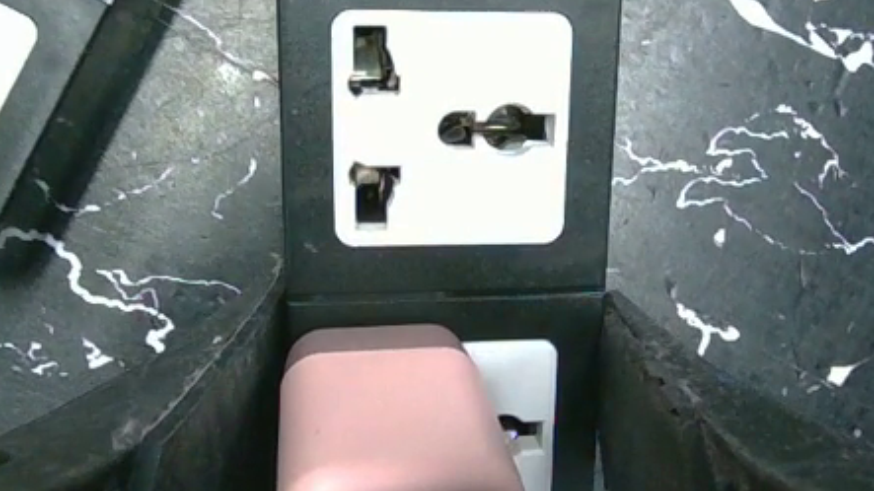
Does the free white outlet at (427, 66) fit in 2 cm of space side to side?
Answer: no
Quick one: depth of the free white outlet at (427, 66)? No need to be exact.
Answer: approximately 5 in
